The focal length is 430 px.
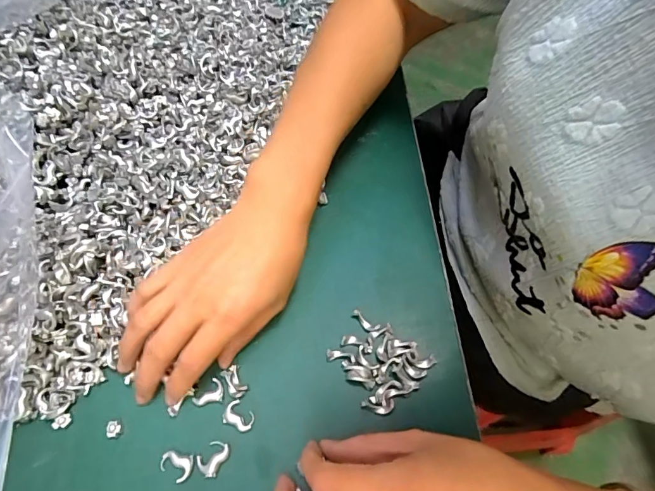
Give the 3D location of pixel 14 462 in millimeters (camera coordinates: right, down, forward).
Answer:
(-190, 132, 253)

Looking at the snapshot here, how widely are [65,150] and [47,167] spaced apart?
0.020 metres

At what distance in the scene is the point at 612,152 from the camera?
21.4 centimetres

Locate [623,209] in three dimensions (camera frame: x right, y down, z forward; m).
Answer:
(0.137, -0.017, 0.209)

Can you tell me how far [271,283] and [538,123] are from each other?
17.0 centimetres

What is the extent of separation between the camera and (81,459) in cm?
25.5

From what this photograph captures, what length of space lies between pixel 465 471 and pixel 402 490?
3.7 centimetres

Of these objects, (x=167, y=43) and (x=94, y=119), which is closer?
(x=94, y=119)

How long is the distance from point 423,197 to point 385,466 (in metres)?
0.208

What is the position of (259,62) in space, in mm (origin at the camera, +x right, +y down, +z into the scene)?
(-64, -170, 401)

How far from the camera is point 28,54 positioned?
1.122 ft

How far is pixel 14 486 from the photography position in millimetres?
247

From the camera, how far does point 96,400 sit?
271 mm

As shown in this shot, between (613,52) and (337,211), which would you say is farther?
(337,211)

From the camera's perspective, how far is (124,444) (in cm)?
25.9

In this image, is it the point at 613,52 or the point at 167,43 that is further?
the point at 167,43

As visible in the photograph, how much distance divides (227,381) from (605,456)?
105.6 cm

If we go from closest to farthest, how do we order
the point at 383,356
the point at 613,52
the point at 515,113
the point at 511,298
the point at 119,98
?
1. the point at 613,52
2. the point at 515,113
3. the point at 383,356
4. the point at 511,298
5. the point at 119,98

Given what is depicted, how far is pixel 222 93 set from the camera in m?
0.374

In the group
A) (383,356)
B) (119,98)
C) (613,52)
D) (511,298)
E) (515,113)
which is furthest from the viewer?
(119,98)

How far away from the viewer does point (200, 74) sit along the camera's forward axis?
381 millimetres

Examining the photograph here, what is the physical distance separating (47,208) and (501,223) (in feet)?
1.113

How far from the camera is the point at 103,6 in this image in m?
0.381
